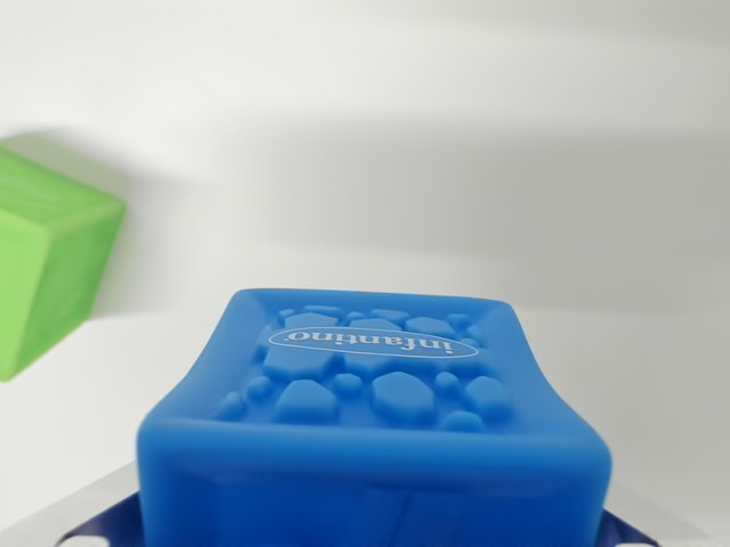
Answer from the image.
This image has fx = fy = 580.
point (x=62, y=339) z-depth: 21 cm.
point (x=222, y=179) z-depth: 22 cm.
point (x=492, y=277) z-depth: 23 cm.
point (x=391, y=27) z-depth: 20 cm.
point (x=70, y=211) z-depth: 19 cm.
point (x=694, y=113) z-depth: 21 cm.
